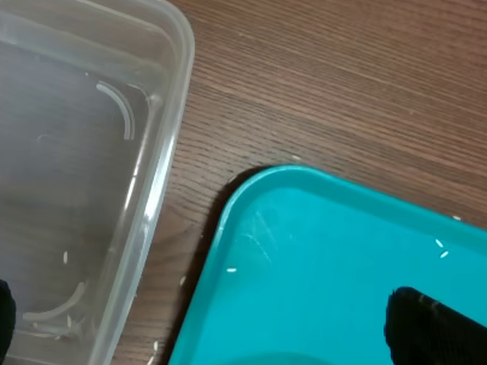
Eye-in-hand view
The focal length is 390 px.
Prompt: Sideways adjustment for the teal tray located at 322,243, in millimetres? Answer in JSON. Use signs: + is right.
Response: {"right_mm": 81}

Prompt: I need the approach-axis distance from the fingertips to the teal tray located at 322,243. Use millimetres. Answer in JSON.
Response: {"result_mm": 141}

